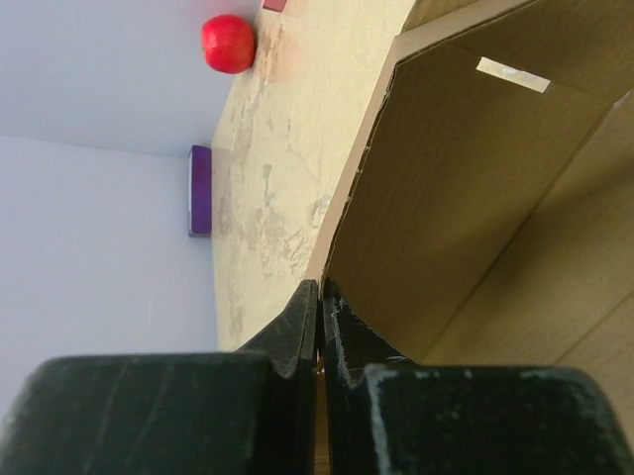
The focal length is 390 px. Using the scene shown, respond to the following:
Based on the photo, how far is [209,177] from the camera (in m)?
0.816

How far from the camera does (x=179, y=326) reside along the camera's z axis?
75.3cm

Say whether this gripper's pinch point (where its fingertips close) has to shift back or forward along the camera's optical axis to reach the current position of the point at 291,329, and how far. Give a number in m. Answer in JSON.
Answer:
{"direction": "back", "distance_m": 0.053}

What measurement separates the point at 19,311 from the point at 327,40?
667 mm

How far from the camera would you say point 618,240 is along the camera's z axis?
0.479 ft

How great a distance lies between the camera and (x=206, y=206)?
0.805 meters

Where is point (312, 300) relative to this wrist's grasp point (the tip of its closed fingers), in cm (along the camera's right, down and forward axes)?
(-0.2, 0.0, -2.9)

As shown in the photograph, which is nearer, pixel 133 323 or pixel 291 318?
pixel 291 318

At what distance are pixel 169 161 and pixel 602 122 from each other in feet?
2.784

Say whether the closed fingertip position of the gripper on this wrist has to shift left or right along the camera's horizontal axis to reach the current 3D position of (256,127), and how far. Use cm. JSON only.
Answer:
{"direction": "left", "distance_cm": 9.5}

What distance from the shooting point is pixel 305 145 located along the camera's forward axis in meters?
0.395

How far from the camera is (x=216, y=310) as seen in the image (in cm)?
75.1

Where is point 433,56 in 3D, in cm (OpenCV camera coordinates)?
(3.3, -5.7, 11.7)

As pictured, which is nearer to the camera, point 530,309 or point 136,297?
point 530,309

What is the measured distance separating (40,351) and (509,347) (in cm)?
73.9

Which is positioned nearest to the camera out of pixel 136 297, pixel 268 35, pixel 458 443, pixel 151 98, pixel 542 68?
pixel 458 443

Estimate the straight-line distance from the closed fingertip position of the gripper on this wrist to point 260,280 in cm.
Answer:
37.9

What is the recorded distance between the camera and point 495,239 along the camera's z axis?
0.588ft

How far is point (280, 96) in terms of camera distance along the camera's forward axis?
1.510 feet

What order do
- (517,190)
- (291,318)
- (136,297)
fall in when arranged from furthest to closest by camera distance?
(136,297), (517,190), (291,318)

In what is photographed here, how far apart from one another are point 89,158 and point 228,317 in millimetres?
446

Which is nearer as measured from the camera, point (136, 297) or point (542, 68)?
point (542, 68)

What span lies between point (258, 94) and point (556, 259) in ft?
1.558

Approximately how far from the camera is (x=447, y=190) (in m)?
0.154

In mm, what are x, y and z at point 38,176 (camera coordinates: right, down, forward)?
(-543, -127, 729)

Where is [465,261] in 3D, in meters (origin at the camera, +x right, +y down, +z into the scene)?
(0.066, 0.008, 0.182)

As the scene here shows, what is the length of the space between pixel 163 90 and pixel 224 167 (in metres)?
0.165
